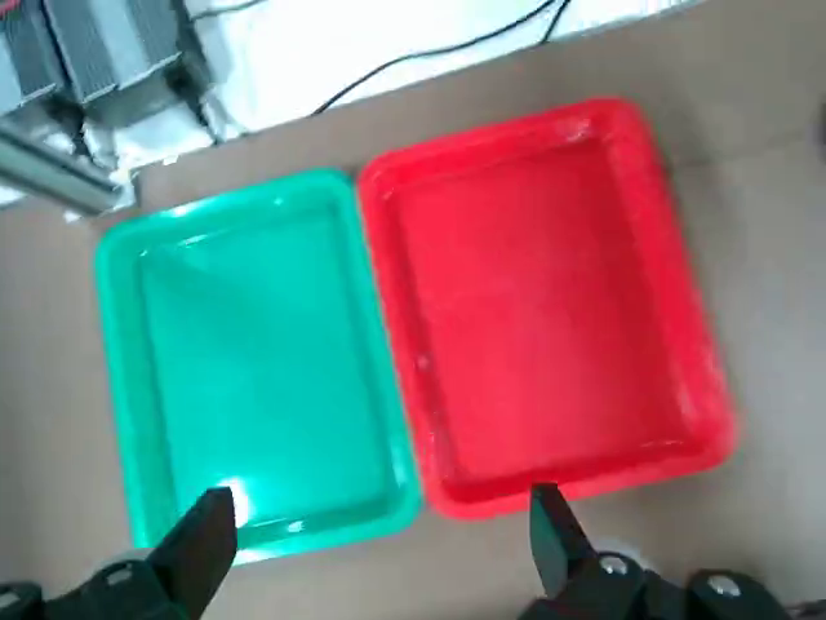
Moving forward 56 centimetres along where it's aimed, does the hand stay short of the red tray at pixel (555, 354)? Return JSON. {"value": false}
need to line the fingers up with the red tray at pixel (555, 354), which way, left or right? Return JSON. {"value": "right"}
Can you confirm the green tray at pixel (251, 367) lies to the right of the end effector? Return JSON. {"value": false}
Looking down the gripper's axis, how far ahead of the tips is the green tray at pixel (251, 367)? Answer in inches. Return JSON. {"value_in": 12.7}
